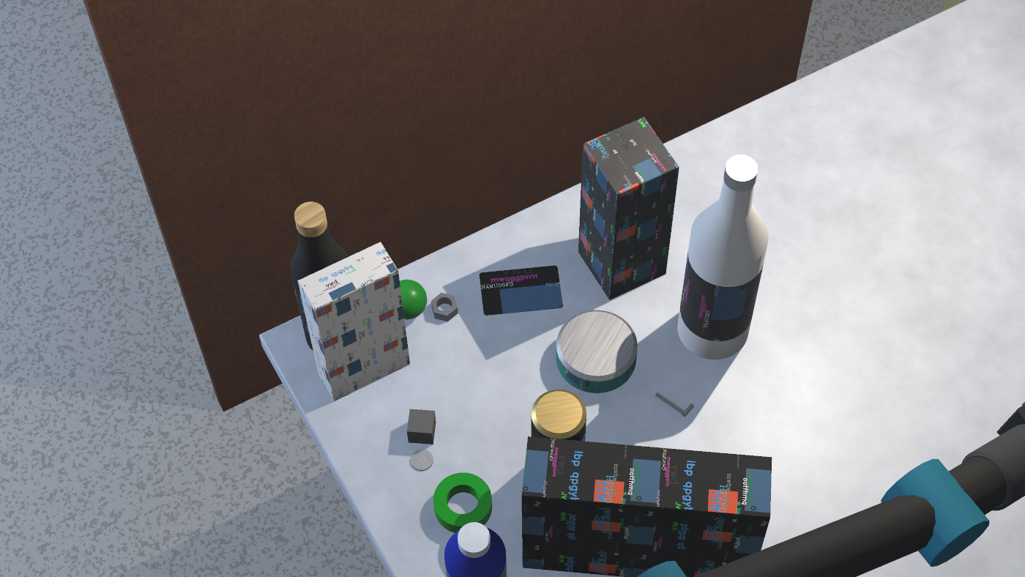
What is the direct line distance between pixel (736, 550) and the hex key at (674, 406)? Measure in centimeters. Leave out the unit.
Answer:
22
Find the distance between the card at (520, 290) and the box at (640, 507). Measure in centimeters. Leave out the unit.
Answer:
39
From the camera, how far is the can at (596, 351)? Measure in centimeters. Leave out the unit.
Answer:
183
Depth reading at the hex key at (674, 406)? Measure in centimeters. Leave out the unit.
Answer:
183
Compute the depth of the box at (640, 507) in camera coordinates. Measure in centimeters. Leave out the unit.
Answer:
160
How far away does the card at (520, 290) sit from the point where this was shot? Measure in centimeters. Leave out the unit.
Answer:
191
